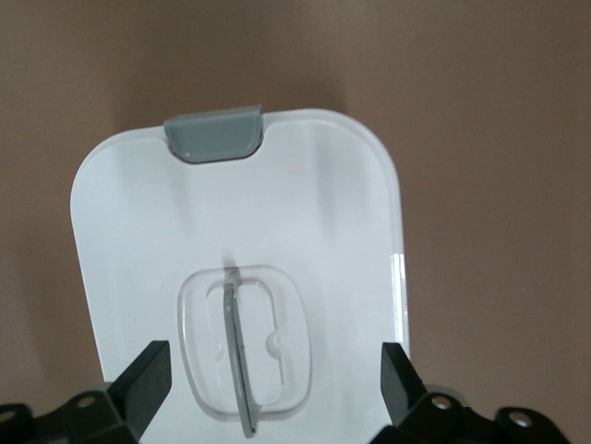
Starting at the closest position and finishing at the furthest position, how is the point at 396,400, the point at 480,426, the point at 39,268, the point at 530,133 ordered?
the point at 480,426
the point at 396,400
the point at 530,133
the point at 39,268

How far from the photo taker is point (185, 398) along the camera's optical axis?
27.3 centimetres

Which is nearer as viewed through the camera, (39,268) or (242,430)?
(242,430)

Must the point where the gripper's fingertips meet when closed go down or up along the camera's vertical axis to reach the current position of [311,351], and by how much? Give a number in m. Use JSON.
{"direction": "down", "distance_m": 0.029}

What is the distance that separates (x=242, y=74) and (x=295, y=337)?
27.2 centimetres

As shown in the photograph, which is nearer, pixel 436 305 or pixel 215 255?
pixel 215 255

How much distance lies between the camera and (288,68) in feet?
1.218

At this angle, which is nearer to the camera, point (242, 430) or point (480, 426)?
point (480, 426)

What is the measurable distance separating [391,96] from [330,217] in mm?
198

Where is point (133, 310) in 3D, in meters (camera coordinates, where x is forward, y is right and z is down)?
(0.263, -0.122, 0.062)

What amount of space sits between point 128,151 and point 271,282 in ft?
0.432

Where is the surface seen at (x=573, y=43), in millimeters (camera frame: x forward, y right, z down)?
(350, 271, -180)

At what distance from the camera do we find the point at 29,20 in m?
0.379

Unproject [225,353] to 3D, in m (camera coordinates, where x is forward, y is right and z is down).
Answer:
(0.264, -0.054, 0.094)

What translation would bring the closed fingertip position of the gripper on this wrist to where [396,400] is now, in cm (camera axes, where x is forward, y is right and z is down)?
(-3.9, 4.5, -0.1)

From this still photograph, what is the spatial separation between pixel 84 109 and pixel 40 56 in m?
0.070

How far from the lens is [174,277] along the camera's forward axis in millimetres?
255

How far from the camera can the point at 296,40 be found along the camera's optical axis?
366 mm

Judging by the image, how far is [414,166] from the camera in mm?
380

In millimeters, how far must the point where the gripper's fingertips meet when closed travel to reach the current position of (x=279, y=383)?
117

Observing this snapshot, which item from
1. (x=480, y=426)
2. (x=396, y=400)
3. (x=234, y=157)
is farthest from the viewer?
(x=234, y=157)

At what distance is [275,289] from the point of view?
0.830 feet

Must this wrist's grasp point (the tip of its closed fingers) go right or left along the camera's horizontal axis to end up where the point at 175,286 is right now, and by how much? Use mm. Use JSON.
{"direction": "left", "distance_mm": 78}

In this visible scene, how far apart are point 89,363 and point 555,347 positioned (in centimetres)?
55.8

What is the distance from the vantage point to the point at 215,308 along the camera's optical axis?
0.845ft

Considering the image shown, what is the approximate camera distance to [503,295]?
39.8cm

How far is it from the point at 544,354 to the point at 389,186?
33.0 cm
